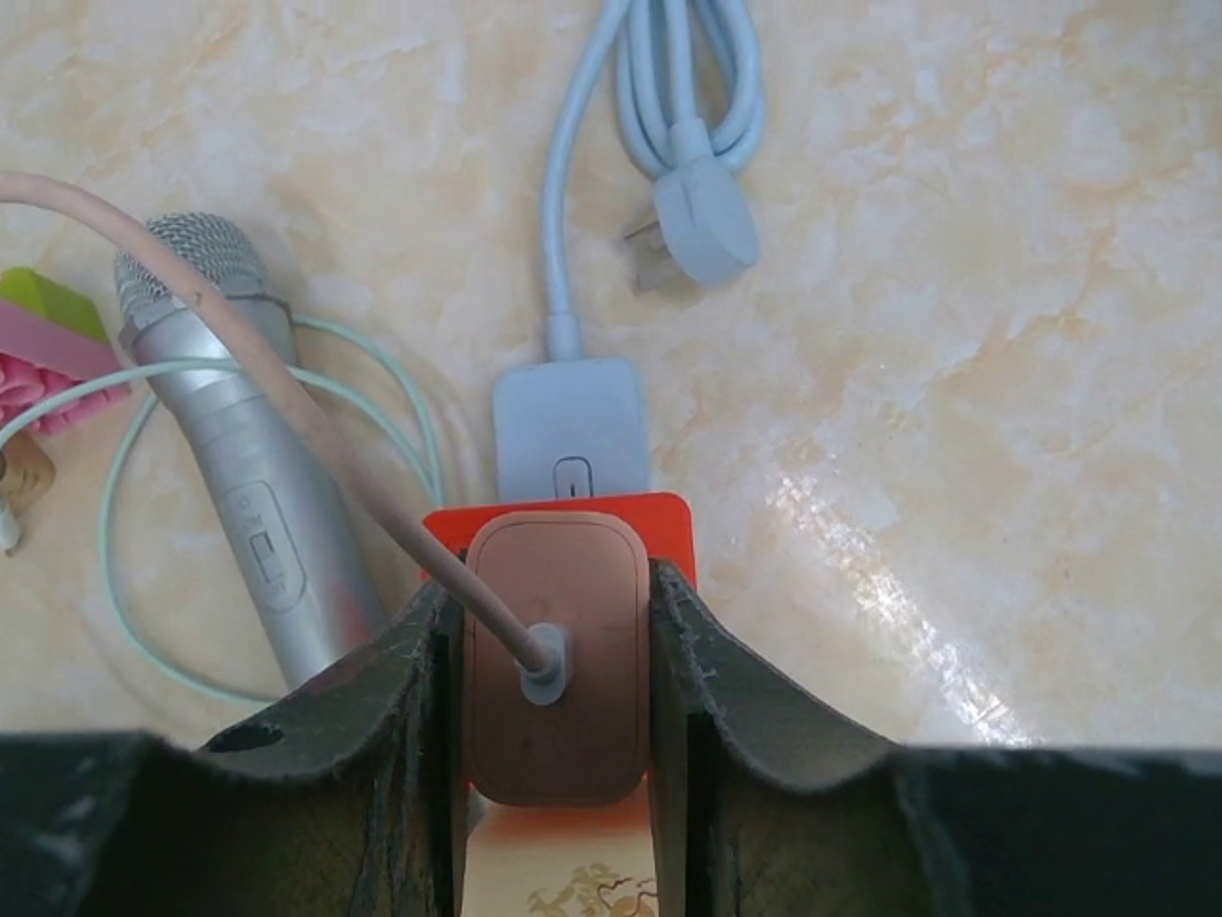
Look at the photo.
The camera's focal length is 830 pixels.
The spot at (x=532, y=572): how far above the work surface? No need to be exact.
140 millimetres

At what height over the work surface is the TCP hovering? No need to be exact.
114 millimetres

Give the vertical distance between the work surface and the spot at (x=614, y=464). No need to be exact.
25 millimetres

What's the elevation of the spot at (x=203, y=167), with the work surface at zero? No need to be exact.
0 millimetres

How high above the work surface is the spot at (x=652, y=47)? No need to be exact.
19 millimetres

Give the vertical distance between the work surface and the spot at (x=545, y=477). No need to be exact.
25 millimetres

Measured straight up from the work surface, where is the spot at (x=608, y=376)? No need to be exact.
25 millimetres

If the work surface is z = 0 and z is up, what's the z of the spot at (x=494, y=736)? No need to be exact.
141 millimetres

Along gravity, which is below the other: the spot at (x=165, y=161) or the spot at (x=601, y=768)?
The spot at (x=165, y=161)

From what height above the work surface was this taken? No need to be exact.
263 millimetres

